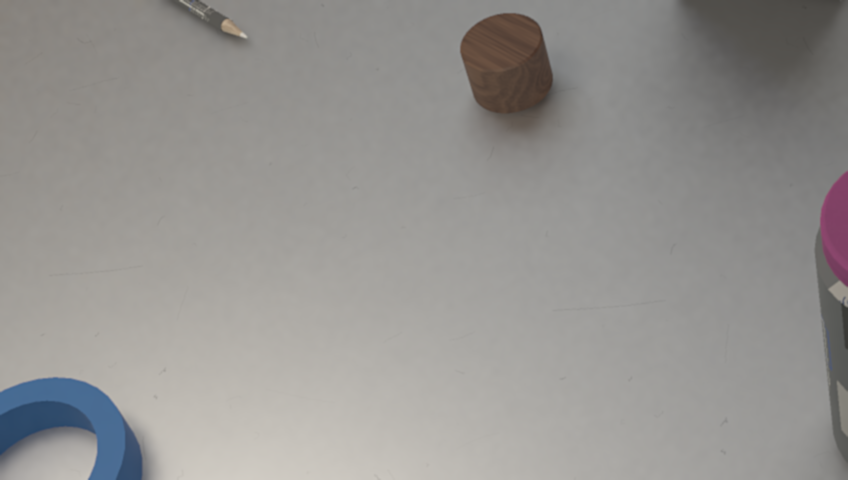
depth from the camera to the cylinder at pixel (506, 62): 36.0 inches.
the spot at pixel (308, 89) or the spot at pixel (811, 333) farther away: The spot at pixel (308, 89).
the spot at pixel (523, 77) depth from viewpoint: 36.2 inches.
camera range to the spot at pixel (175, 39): 41.4 inches.
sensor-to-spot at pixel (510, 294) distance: 33.7 inches.
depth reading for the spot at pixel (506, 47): 36.3 inches.
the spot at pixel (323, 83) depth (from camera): 39.1 inches.
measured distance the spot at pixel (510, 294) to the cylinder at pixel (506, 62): 5.5 inches.
